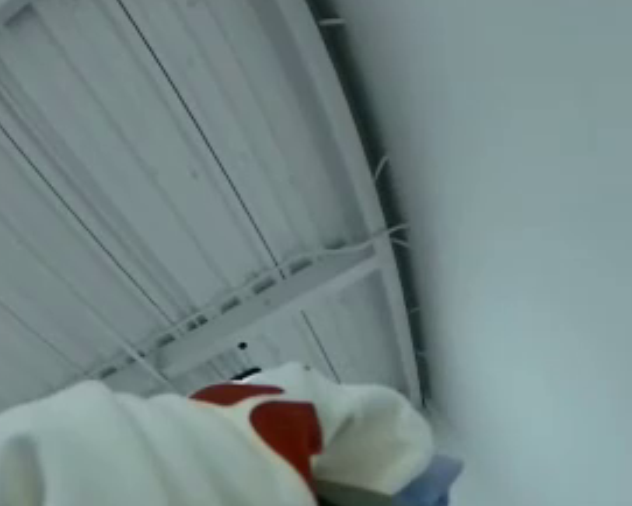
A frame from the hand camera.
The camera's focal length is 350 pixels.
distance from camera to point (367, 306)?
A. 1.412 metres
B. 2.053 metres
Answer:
B
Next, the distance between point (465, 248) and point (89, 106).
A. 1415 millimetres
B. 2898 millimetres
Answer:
A
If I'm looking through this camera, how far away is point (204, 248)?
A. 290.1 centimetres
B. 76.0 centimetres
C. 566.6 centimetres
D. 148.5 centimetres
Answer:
D
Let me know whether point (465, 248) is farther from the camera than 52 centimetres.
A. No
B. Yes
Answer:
B
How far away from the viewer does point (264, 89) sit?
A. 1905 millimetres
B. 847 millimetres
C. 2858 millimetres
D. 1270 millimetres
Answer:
D
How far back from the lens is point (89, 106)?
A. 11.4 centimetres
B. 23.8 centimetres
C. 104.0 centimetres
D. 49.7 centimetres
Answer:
C
